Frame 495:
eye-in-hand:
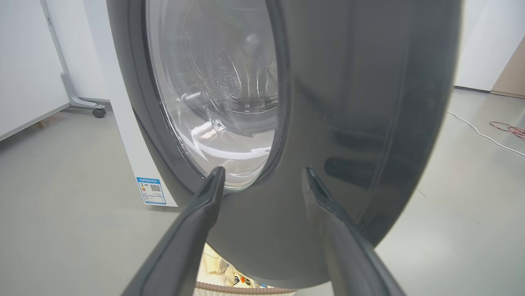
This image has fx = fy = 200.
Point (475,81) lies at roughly 2444 millimeters from the camera.
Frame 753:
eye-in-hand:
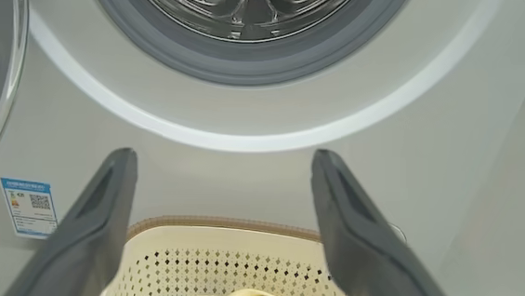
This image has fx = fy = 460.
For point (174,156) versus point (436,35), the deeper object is point (174,156).
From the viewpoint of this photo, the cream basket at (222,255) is 555 millimeters away.
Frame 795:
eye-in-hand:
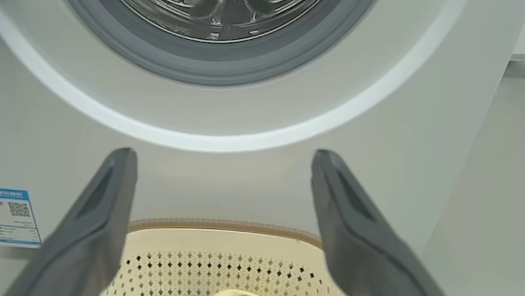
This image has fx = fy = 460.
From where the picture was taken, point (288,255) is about 543 millimeters away.
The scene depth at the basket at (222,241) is 541 millimeters.
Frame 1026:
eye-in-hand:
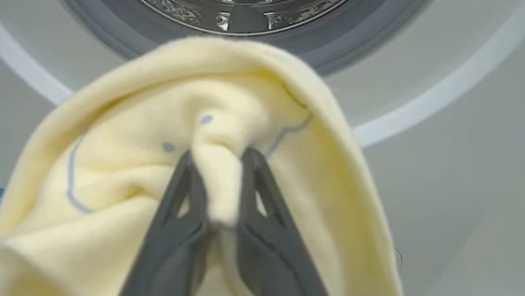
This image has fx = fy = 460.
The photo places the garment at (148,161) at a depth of 109 millimeters.
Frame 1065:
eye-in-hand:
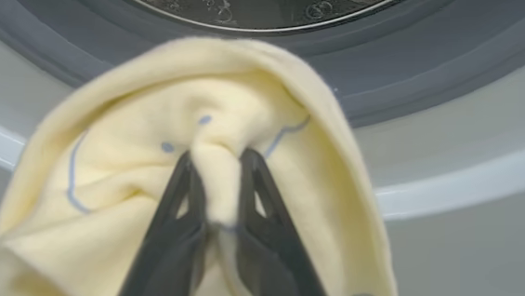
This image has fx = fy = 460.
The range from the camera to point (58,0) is 214 millimeters.
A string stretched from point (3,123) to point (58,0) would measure 94 millimeters.
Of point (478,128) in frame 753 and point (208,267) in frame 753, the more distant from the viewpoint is point (208,267) in frame 753.
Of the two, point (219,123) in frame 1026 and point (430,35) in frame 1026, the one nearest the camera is point (219,123) in frame 1026.
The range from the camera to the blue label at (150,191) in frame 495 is 560 millimeters.
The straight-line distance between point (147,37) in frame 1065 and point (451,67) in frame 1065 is 158 millimeters.
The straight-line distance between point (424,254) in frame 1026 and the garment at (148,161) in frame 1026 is 480 millimeters.
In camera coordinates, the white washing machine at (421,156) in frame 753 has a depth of 506 millimeters.
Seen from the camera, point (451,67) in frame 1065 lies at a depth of 221 millimeters.
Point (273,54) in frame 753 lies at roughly 460 millimeters from the camera.
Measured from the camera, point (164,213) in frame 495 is 605 millimeters away.
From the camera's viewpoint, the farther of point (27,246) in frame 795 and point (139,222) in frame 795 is point (27,246) in frame 795.
